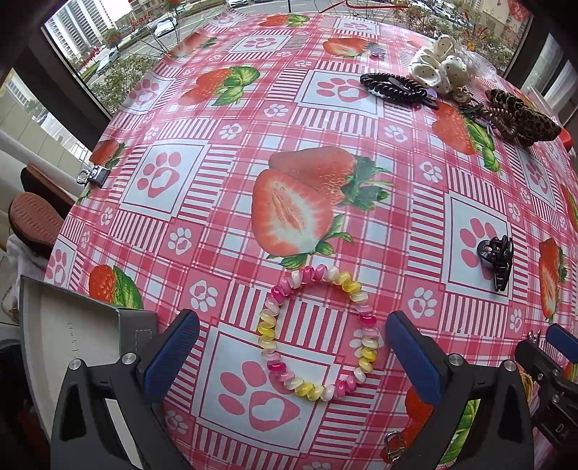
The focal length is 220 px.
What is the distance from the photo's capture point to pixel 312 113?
159 millimetres

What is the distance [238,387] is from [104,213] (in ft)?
0.622

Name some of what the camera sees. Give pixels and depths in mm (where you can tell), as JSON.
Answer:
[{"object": "white dotted scrunchie", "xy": [442, 69]}, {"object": "black spiral hair tie", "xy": [391, 87]}, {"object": "tablecloth", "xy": [231, 203], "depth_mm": 141}, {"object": "leopard-print scrunchie", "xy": [520, 112]}]

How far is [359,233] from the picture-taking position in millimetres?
129

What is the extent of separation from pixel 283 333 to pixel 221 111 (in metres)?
0.190

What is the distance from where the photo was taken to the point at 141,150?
170 mm

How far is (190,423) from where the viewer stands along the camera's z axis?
10.3cm

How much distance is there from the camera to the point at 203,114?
0.172 meters

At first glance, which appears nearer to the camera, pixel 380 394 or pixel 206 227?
pixel 380 394

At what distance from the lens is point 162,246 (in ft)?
0.453

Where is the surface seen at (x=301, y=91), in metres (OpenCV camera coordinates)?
(0.008, -0.143, 0.169)

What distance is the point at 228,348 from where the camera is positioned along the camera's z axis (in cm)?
11.7

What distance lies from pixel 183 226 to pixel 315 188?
92 mm

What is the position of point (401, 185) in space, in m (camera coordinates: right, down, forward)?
(0.075, -0.043, 0.136)

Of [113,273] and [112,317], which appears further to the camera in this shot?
[113,273]

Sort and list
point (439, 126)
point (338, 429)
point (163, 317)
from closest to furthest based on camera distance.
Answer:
1. point (338, 429)
2. point (163, 317)
3. point (439, 126)

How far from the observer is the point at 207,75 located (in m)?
0.196

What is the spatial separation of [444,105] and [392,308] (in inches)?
8.57
